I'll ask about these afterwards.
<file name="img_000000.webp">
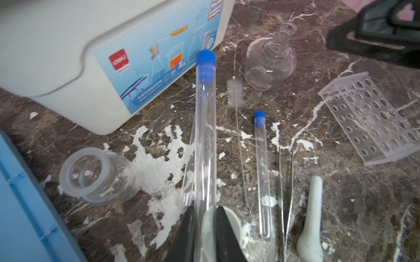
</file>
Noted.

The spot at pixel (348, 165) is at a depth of 0.22 metres.
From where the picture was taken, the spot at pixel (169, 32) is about 0.16 metres away.
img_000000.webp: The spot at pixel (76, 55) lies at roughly 0.10 metres from the camera.
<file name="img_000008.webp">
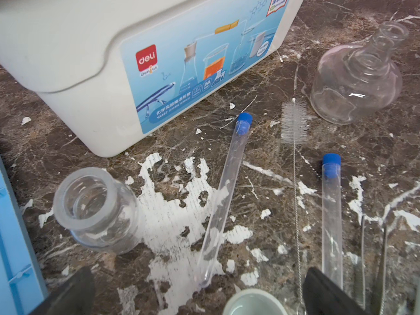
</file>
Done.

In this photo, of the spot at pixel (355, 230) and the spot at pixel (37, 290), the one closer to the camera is the spot at pixel (37, 290).
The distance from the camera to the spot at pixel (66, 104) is 0.13 metres.
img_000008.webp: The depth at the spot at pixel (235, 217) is 0.20 metres.
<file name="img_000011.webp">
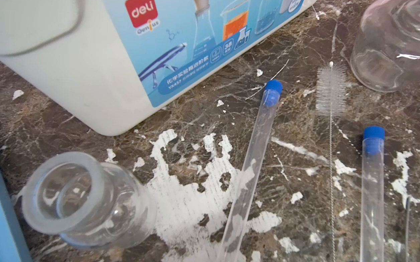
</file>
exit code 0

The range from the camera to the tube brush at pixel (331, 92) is 0.19 metres.
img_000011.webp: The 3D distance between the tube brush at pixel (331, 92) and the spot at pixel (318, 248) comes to 0.12 metres.
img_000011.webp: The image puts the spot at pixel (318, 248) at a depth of 0.15 metres.
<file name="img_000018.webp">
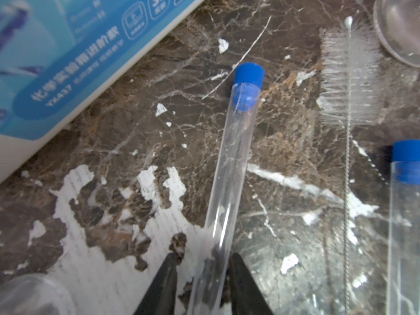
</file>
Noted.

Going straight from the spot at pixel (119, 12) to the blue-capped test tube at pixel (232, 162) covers 0.08 metres.
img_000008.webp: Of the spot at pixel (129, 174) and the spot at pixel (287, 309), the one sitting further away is the spot at pixel (129, 174).
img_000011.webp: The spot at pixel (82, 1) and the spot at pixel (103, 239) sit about 0.11 metres from each other.
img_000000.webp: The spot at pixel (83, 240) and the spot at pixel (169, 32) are 0.23 metres apart.
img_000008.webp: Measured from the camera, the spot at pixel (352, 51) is 0.23 metres away.
